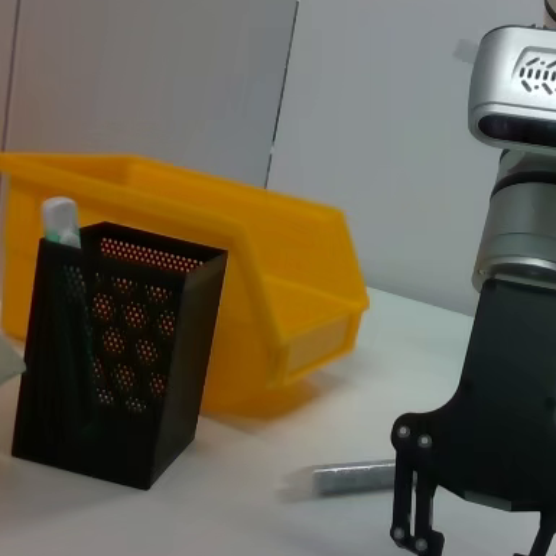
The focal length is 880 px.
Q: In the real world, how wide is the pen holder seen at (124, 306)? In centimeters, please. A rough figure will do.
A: My estimate is 10 cm.
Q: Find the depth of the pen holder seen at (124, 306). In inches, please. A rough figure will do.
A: It's roughly 16 in from the lens.
